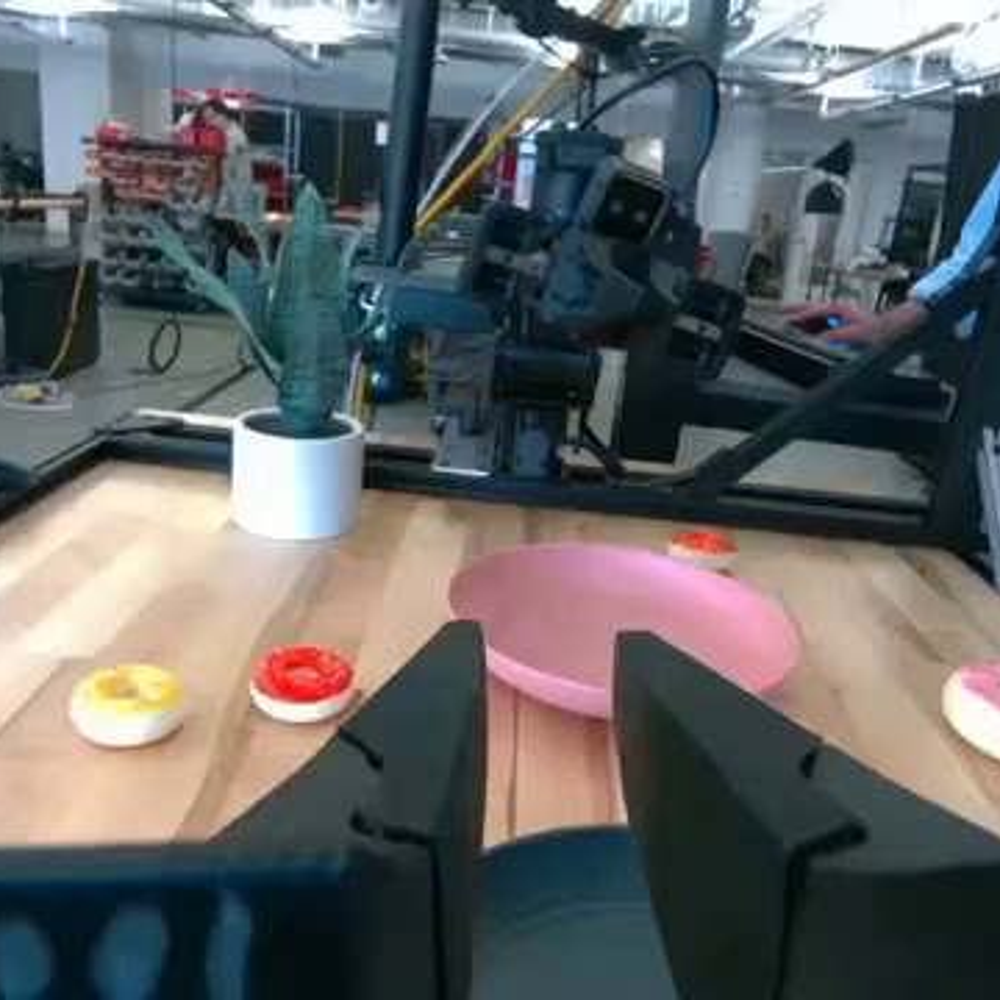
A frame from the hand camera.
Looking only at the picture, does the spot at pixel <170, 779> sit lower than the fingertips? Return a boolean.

True.

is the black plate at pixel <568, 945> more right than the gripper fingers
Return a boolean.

True

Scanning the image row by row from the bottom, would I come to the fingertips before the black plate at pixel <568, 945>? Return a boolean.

False.

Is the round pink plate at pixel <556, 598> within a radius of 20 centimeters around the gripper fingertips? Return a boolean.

False

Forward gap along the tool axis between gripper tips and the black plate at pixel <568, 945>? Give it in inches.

4.6 inches more.

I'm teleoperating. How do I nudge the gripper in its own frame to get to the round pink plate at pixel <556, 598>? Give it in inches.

The gripper should go 1.2 inches right, 6.1 inches down and 13.5 inches forward.

